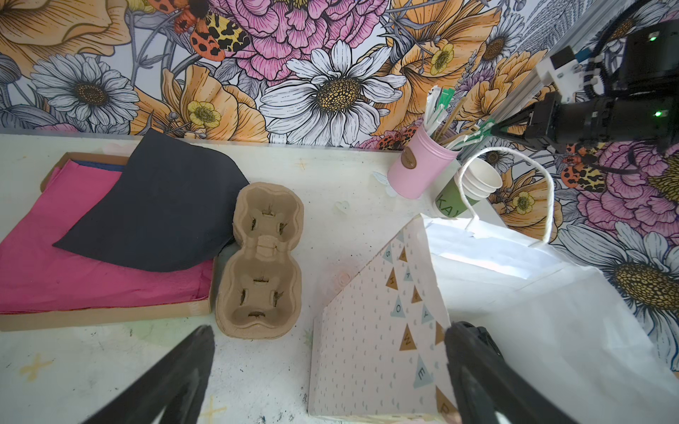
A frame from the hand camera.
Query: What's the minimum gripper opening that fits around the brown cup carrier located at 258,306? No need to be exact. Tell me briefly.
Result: Approximately 9 cm.
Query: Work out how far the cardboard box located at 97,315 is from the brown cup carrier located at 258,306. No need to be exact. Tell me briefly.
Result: I get 17 cm.
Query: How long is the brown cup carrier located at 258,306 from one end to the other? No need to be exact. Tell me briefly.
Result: Roughly 21 cm.
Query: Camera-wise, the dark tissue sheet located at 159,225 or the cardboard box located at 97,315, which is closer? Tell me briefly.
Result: Going with the cardboard box.
